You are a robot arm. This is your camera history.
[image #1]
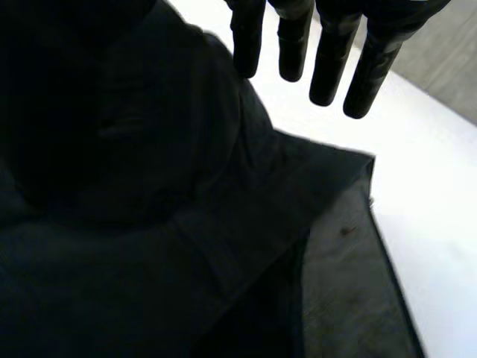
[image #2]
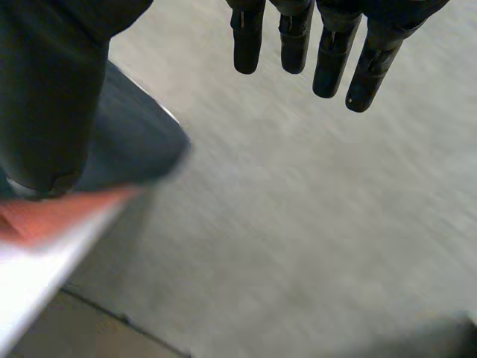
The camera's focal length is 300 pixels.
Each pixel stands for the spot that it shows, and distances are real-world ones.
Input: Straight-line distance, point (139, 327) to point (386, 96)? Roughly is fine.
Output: 97 centimetres
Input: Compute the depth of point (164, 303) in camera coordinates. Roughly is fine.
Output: 89 centimetres, roughly.
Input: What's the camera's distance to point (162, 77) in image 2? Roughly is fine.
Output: Roughly 61 centimetres from the viewpoint.
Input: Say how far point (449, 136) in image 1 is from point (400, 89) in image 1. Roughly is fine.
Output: I'd say 13 centimetres.
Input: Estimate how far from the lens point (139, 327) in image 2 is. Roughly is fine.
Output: I'd estimate 95 centimetres.
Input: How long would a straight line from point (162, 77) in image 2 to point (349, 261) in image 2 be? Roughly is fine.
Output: Looks like 65 centimetres.
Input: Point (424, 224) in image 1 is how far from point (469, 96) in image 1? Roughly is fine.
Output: I'd say 37 centimetres.
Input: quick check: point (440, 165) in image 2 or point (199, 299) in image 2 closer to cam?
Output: Point (440, 165) in image 2 is closer to the camera.
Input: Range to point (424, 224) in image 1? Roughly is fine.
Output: Point (424, 224) in image 1 sits about 23 centimetres away.
